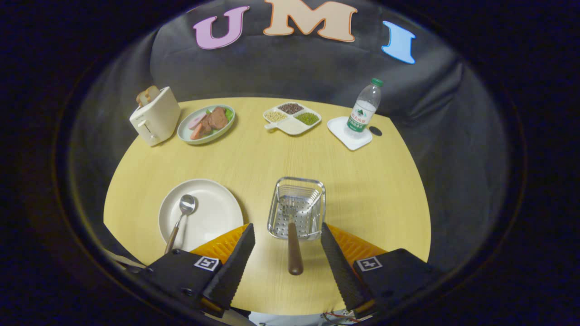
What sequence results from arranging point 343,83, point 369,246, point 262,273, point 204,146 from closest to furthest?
1. point 369,246
2. point 262,273
3. point 204,146
4. point 343,83

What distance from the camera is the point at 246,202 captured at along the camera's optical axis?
12.01 inches

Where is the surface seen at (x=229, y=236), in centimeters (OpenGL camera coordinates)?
(-5.5, -6.7, -10.8)

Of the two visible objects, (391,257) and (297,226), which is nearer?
(391,257)

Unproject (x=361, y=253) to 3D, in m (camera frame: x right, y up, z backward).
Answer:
(0.048, -0.067, -0.079)

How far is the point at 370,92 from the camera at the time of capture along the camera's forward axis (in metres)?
0.292

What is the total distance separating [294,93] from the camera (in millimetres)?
620

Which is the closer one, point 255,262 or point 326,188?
point 255,262

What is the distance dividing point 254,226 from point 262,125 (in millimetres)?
348

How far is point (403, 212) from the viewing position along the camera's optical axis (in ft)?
0.995

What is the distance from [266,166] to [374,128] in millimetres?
421

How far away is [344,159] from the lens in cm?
38.9

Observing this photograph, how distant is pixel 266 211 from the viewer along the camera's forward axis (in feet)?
0.970

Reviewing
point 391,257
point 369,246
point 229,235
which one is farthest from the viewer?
point 229,235

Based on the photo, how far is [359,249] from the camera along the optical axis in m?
0.084

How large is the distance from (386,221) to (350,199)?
0.395ft

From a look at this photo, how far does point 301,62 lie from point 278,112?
11.79 inches

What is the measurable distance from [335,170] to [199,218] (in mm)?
351

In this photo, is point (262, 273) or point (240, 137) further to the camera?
point (240, 137)

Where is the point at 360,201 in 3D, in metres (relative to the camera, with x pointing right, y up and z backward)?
(0.161, -0.090, -0.320)

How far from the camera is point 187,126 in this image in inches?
16.95

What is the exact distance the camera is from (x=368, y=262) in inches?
2.38

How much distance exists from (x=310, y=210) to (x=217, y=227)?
7.97 inches
